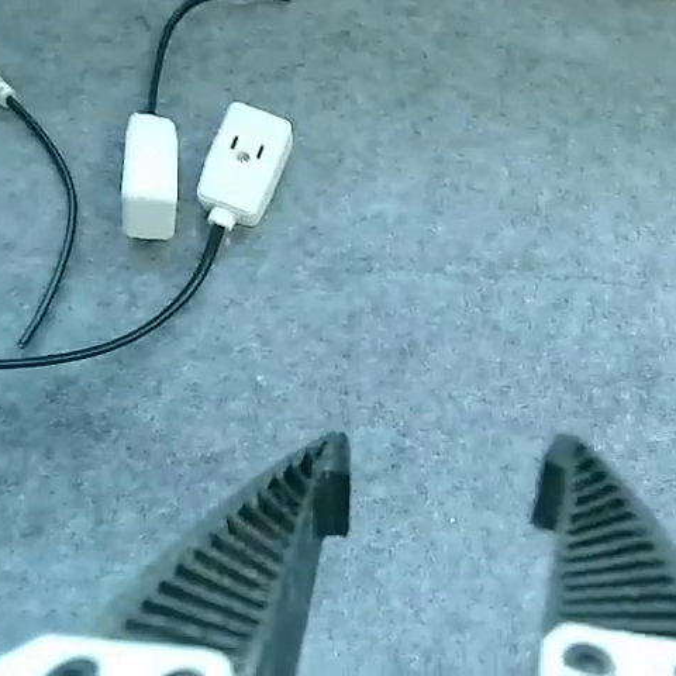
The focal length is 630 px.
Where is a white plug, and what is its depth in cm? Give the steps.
Pixel: (249, 151)
Opposite edges: (220, 224), (265, 112)
Size in pixels = sqrt((265 - 220)^2 + (224 - 112)^2) = 121 px
True size: about 5.4 cm
Distance from the camera = focal length * true size / size in pixels = 630 * 5.4 / 121 = 28.1 cm
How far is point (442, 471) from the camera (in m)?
0.274
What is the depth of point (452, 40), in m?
0.344
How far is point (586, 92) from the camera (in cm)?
35.1
